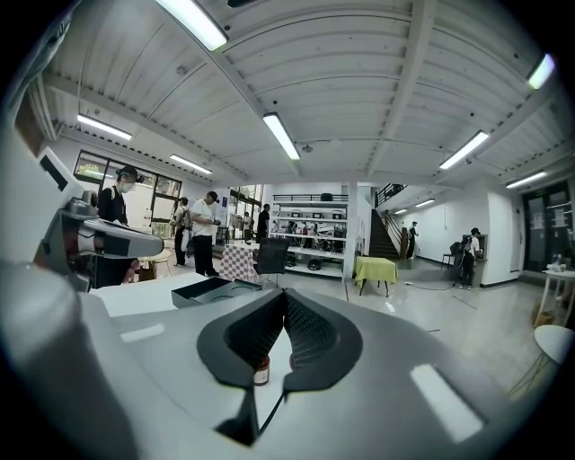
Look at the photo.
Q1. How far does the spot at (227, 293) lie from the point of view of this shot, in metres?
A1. Close to 0.436 metres.

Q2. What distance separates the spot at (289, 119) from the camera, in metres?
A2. Estimated at 1.898 metres.

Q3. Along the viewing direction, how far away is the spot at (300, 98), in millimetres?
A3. Approximately 1466 millimetres.

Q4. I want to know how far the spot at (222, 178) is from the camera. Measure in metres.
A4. It's 4.694 metres away.

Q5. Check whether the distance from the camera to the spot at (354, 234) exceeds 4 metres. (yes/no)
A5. no

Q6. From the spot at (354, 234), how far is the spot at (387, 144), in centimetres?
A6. About 215.7 centimetres.

